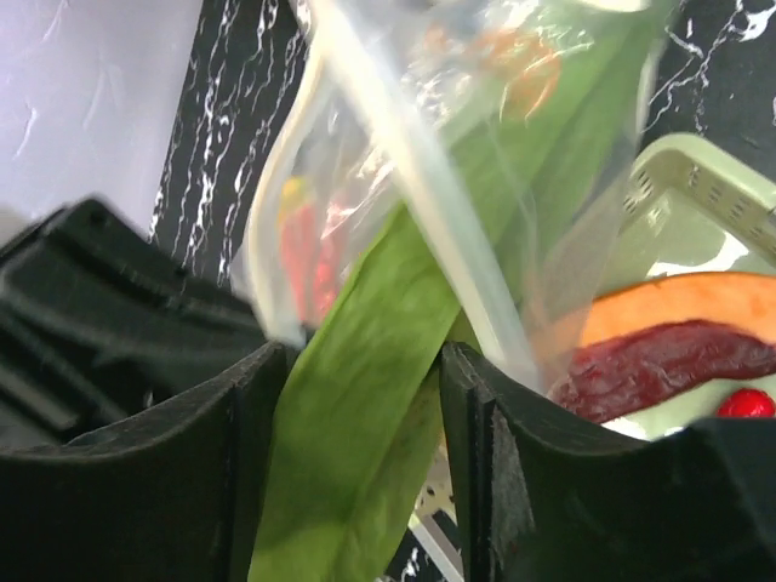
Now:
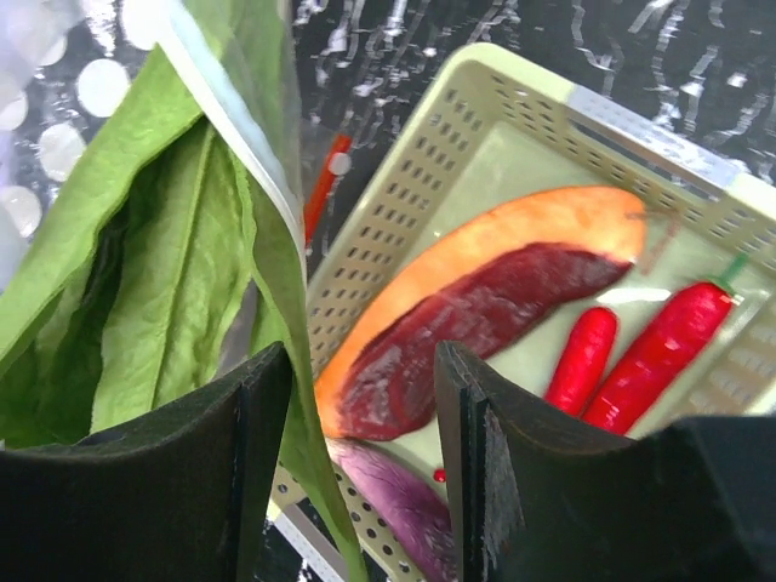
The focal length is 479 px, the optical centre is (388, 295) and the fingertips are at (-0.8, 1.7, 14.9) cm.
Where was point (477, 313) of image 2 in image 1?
[624, 373]
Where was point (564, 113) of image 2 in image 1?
[764, 214]
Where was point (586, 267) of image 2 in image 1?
[750, 352]
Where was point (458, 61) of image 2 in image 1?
[661, 147]
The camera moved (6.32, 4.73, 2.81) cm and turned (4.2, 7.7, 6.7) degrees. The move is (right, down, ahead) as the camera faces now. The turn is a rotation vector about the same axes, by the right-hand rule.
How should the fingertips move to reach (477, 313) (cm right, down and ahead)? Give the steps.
Same point in image 1: (624, 373)
Lens distortion: small
With the camera's turn undone = (624, 373) rotated by (-4.2, -7.7, -6.7) degrees = (560, 381)
Disparity in x = 560 - 477 = 83 px
Pixels from centre = 560 - 388 = 172 px
Depth = (focal length * move right - pixels from centre * move ahead) / disparity = (479 * 6.32 - 172 * 2.81) / 83 = (3027.28 - 483.32) / 83 = 2543.96 / 83 = 30.7 cm
Right of the camera = (x - centre x) * depth / focal length = (477 - 388) * 30.7 / 479 = 5.7 cm
Down from the camera = (y - centre y) * depth / focal length = (313 - 295) * 30.7 / 479 = 1.2 cm
From the fingertips = (right, down, depth) - fingertips = (5.7, 1.2, 30.7) - (-0.8, 1.7, 14.9) = (6.5, -0.5, 15.8) cm
Between the fingers? no
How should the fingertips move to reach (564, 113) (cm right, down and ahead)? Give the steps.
Same point in image 1: (764, 214)
Lens distortion: small
With the camera's turn undone = (764, 214) rotated by (-4.2, -7.7, -6.7) degrees = (657, 220)
Disparity in y = 220 - 113 = 107 px
Pixels from centre = 220 - 295 = -75 px
Depth = (focal length * move down - pixels from centre * move ahead) / disparity = (479 * 4.73 - (-75) * 2.81) / 107 = (2265.67 - (-210.75)) / 107 = 2476.42 / 107 = 23.1 cm
Right of the camera = (x - centre x) * depth / focal length = (564 - 388) * 23.1 / 479 = 8.5 cm
Down from the camera = (y - centre y) * depth / focal length = (113 - 295) * 23.1 / 479 = -8.8 cm
From the fingertips = (right, down, depth) - fingertips = (8.5, -8.8, 23.1) - (-0.8, 1.7, 14.9) = (9.3, -10.5, 8.2) cm
Between the fingers? no
